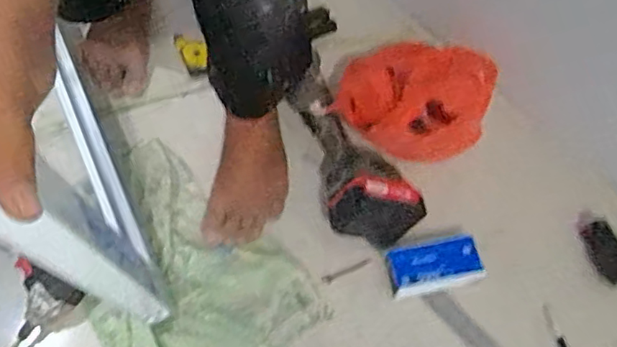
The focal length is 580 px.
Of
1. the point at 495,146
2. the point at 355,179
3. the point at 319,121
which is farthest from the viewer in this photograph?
the point at 495,146

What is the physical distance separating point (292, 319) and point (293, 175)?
0.21 m

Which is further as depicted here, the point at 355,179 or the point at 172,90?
the point at 172,90

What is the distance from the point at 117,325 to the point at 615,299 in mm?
643

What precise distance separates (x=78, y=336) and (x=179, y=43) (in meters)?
0.46

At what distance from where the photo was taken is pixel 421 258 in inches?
30.62

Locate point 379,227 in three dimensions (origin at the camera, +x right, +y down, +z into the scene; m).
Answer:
(0.084, 0.065, 0.709)

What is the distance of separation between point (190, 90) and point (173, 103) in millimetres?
32

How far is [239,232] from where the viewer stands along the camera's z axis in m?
0.79

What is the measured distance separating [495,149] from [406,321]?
0.30m

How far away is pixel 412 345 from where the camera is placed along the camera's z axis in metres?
0.75

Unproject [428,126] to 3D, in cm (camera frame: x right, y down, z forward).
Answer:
(16.4, -6.5, 80.7)

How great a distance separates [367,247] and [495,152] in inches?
10.09

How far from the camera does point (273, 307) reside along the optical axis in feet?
2.52

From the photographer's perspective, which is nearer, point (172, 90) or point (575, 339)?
point (575, 339)

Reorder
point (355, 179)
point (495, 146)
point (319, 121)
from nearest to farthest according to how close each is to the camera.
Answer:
1. point (355, 179)
2. point (319, 121)
3. point (495, 146)

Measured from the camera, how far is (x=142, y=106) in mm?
878

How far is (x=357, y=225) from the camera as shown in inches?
28.60

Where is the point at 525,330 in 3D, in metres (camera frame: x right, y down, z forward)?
(0.278, 0.201, 0.771)

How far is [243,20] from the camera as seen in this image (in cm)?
61.4

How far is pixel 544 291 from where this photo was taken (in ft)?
2.60

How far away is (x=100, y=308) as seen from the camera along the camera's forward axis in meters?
0.75
